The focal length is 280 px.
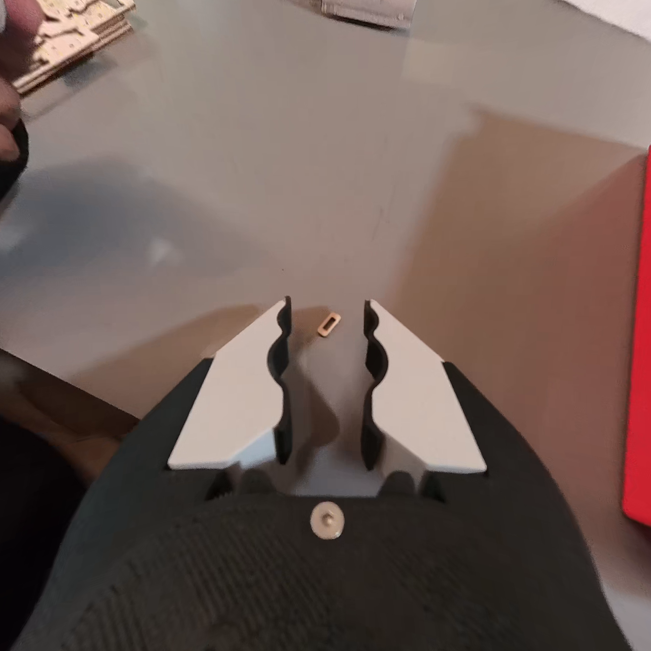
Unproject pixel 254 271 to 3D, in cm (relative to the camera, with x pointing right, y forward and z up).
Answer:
(-4.6, 18.5, 3.5)

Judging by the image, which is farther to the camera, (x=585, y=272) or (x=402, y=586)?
(x=585, y=272)

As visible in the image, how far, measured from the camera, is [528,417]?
0.15m

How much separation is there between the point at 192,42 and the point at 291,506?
38.7 centimetres

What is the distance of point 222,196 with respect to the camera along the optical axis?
0.21m

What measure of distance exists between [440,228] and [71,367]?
0.25 meters

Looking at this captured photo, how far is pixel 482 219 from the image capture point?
197 millimetres

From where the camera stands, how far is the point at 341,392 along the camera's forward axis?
158 mm

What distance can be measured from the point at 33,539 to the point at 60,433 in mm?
80

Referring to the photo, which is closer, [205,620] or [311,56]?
[205,620]

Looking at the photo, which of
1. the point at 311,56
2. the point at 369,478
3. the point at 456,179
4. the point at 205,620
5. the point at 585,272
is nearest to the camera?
the point at 205,620

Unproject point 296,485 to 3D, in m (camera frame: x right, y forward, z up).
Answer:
(-0.015, 0.143, -0.082)

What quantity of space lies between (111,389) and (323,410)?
0.395 ft

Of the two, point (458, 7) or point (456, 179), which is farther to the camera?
point (458, 7)

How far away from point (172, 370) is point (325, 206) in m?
0.15

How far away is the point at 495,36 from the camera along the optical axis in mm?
266

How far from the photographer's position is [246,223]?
0.20 meters

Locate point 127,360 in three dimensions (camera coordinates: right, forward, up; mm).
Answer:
(-116, 166, -21)

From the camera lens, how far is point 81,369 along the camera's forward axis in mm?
165

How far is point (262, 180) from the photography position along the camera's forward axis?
21.1 centimetres

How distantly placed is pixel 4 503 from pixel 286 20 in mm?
436

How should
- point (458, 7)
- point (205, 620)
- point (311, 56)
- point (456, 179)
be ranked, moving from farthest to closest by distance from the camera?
1. point (458, 7)
2. point (311, 56)
3. point (456, 179)
4. point (205, 620)

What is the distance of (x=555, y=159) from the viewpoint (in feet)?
0.70
